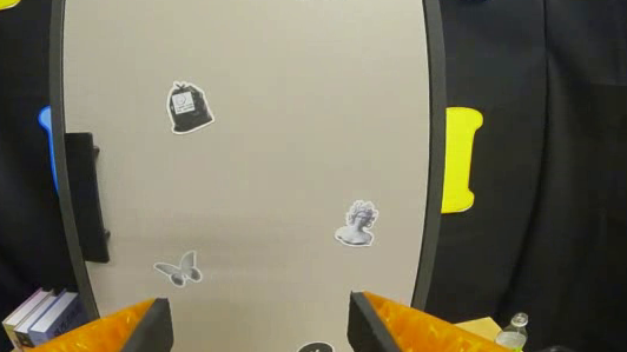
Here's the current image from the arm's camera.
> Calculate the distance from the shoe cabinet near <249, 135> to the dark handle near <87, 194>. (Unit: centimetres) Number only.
18.1
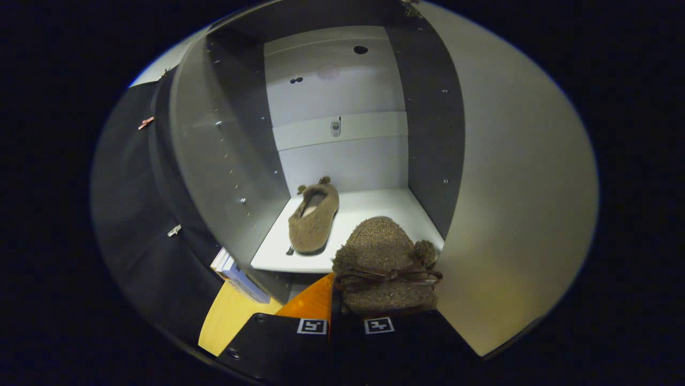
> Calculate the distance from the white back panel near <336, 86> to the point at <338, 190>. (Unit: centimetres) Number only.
33.0
